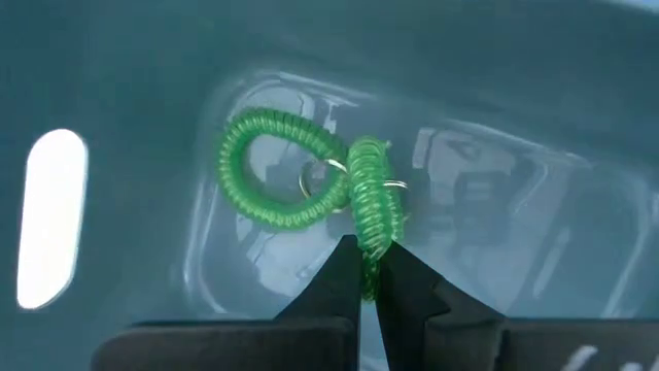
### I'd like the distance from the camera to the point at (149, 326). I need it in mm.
About 36 millimeters.

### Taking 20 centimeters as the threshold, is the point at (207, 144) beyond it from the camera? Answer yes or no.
No.

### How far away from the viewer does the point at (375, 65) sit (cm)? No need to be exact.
About 12 centimeters.

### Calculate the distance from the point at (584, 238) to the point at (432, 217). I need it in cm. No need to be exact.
About 6 centimeters.

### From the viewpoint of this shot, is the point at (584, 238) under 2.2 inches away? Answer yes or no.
No.

